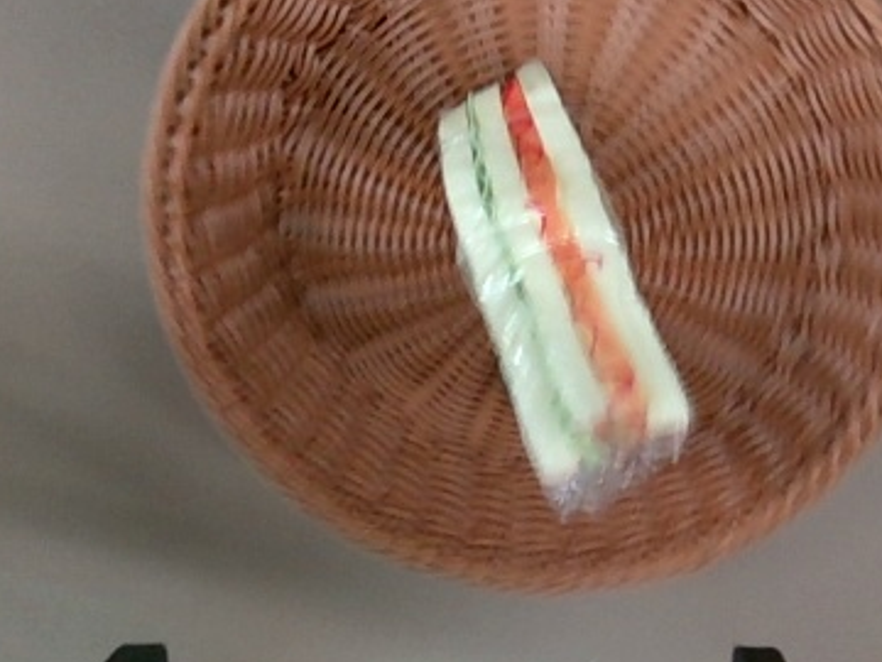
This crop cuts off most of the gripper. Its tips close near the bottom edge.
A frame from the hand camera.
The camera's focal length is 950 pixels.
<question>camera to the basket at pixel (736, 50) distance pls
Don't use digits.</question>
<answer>three hundred fifty-two millimetres</answer>
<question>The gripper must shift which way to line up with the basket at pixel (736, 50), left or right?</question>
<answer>right</answer>
